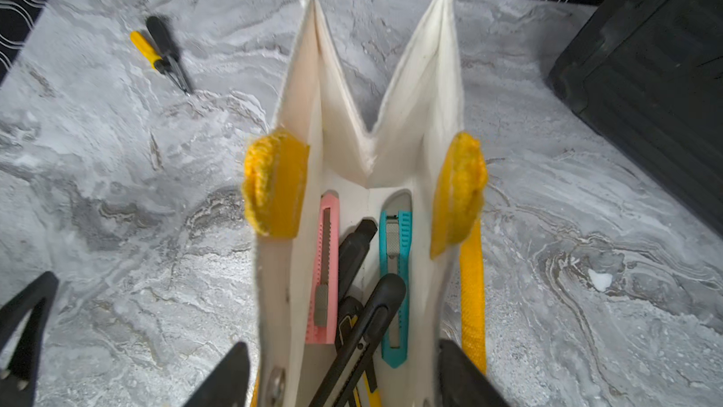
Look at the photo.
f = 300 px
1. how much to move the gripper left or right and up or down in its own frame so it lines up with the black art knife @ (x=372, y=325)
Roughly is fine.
To center the black art knife @ (x=372, y=325) on the tool axis, the gripper moves 2 cm to the right and 14 cm down.
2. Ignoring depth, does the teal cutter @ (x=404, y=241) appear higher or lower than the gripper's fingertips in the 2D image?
The teal cutter @ (x=404, y=241) is higher in the 2D image.
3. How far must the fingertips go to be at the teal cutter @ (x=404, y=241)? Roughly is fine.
The teal cutter @ (x=404, y=241) is 22 cm away.
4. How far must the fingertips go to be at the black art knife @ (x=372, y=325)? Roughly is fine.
The black art knife @ (x=372, y=325) is 19 cm away.
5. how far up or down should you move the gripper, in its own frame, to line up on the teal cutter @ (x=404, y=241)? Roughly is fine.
The up/down offset of the teal cutter @ (x=404, y=241) from the tool axis, in the gripper frame, is 9 cm down.
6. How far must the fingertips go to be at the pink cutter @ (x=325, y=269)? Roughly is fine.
The pink cutter @ (x=325, y=269) is 19 cm away.
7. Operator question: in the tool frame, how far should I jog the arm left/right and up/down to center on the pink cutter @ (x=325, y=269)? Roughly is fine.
To center the pink cutter @ (x=325, y=269) on the tool axis, the gripper moves 2 cm to the left and 10 cm down.
